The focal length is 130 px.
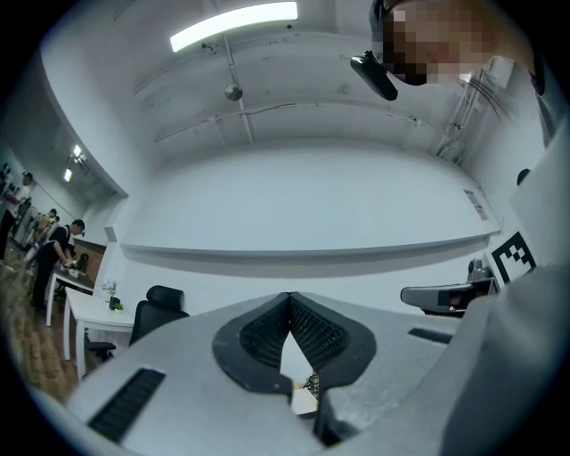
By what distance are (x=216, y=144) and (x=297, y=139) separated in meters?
1.251

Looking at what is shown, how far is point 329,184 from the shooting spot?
3.856 ft

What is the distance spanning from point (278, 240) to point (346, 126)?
183.6cm

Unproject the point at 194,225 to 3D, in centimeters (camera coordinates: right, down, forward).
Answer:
(-81.5, -1.0, 106.4)

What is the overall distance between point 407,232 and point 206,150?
2.791 m

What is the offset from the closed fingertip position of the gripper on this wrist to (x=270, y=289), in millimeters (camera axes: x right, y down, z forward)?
(-121, 387, 790)

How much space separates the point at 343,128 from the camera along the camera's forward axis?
1.555m

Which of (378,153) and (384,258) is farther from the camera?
(378,153)

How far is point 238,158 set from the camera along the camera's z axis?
1569 millimetres

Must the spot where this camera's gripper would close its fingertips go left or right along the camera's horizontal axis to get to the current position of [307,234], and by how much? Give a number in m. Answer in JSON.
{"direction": "right", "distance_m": 0.142}

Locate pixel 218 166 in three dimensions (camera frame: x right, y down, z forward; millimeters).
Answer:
(-859, -775, 1521)

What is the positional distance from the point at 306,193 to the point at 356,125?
1.435 metres

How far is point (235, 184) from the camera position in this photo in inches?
50.57

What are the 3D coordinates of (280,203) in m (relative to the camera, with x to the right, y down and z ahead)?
(-0.051, -0.195, 1.101)

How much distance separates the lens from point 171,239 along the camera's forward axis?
1.014 meters

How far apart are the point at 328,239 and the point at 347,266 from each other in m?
0.271

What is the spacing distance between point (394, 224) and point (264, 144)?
1808mm

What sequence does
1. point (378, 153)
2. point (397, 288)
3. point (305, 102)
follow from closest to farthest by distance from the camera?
point (397, 288), point (305, 102), point (378, 153)

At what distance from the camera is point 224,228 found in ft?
3.343

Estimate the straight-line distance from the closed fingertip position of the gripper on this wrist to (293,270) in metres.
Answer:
0.887

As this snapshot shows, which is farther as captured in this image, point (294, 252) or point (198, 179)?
point (198, 179)

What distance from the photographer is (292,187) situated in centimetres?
118.8

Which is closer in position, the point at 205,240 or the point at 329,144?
the point at 205,240

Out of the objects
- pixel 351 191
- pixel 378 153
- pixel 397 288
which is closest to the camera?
pixel 397 288

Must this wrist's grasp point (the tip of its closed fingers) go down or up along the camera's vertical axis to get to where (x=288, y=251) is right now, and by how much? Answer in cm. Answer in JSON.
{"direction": "down", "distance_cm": 11.4}

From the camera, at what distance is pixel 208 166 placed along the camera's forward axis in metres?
1.548

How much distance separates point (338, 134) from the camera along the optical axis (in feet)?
5.354
